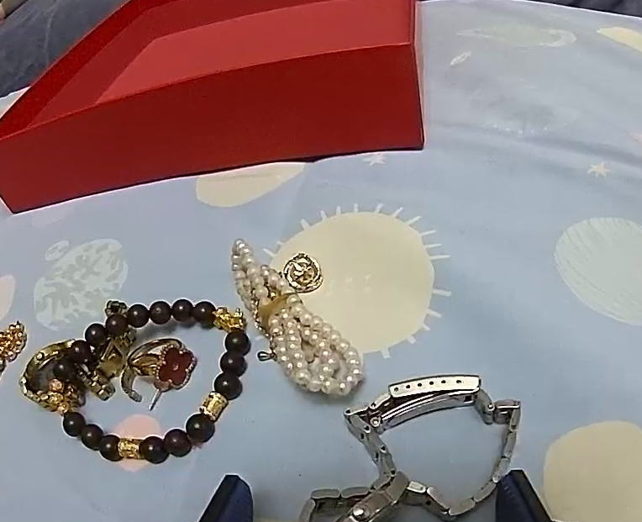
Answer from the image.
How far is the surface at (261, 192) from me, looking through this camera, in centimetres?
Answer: 22.0 cm
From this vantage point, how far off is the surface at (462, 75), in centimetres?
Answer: 25.7 cm
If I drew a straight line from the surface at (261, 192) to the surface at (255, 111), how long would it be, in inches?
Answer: 1.4 in
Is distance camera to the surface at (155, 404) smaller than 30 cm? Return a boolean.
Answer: true
